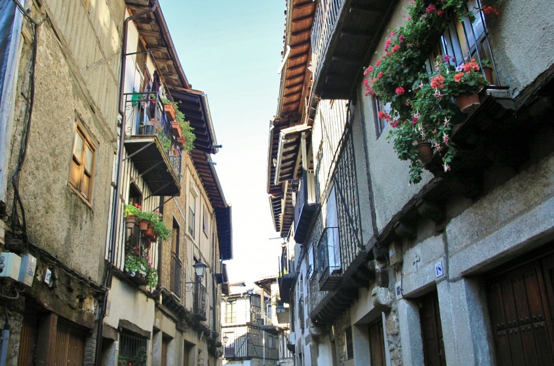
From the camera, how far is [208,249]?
2063cm

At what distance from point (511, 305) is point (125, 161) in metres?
7.61

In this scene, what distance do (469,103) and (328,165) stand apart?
7.64 metres

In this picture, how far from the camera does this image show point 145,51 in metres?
10.7

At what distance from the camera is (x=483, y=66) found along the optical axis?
412cm

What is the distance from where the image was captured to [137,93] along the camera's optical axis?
369 inches

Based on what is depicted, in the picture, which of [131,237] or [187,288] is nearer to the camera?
[131,237]

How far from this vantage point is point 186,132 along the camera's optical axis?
12.7 meters

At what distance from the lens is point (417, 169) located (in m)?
4.85

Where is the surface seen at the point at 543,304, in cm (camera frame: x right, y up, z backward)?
(206, -94, -396)

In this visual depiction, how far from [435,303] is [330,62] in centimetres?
379

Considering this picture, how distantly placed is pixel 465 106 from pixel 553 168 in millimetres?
765

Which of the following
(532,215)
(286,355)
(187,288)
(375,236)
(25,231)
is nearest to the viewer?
(532,215)

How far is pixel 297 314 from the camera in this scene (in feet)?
67.0

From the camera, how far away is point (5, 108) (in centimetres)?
501

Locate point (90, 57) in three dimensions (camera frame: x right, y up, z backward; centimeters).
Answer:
(-298, 201, -802)

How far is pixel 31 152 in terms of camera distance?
563 cm

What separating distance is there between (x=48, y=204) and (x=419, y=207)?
4.34 meters

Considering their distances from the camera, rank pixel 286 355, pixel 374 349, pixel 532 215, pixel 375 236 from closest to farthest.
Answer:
pixel 532 215, pixel 375 236, pixel 374 349, pixel 286 355

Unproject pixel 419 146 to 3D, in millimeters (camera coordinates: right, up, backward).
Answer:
(1284, 324, -4632)

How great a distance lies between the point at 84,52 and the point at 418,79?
5337 millimetres

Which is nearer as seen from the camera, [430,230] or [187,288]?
[430,230]
